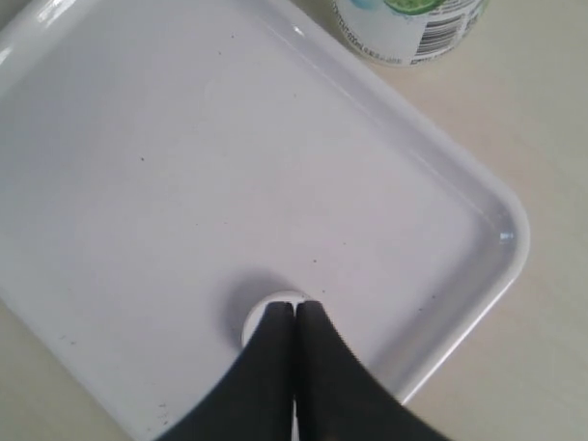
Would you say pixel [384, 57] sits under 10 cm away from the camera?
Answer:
no
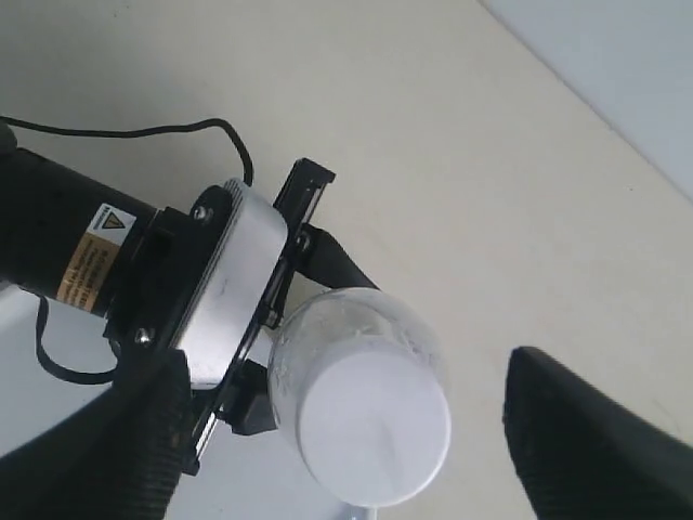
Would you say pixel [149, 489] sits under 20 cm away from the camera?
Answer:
yes
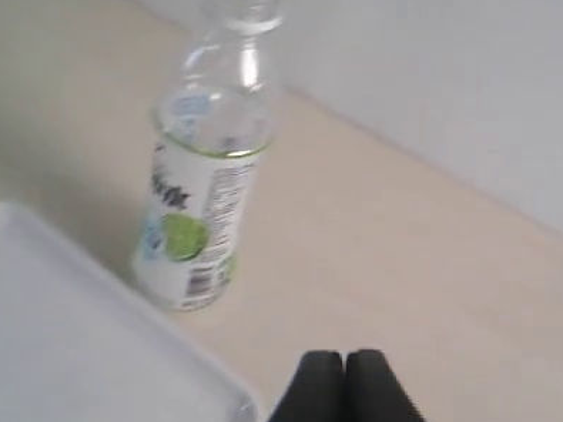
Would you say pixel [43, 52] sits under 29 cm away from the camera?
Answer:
no
